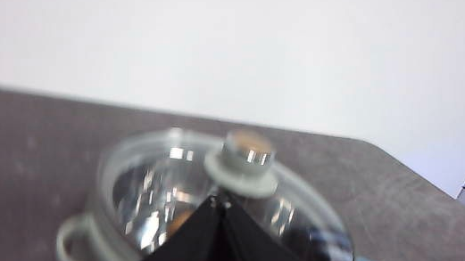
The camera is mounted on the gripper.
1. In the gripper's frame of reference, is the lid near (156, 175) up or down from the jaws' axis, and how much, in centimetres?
down by 11.9 centimeters
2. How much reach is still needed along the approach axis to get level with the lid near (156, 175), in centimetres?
~24.5 centimeters
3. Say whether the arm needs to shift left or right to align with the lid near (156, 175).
left
